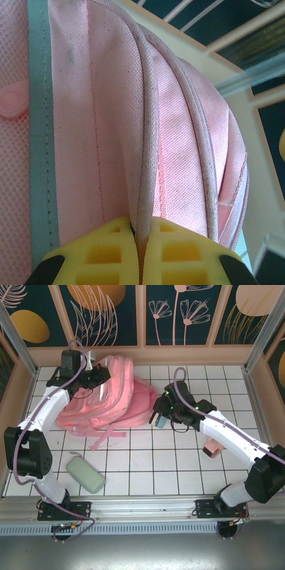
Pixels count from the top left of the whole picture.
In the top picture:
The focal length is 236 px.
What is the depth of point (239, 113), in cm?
78.7
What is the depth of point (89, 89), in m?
0.110
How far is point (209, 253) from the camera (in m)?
0.065
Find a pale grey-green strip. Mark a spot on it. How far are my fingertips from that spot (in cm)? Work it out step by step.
Where the fingertips would meet: at (138, 229), depth ≈ 9.4 cm
Pale grey-green strip: at (41, 118), depth ≈ 10.3 cm
Forward = object depth - fingertip depth = 10.3 - 9.4 = 0.9 cm
Right of the fingertips ≈ -4.3 cm
Down from the fingertips ≈ -4.5 cm
Distance = sqrt(forward^2 + right^2 + down^2) = sqrt(0.9^2 + (-4.3)^2 + (-4.5)^2) = 6.3 cm
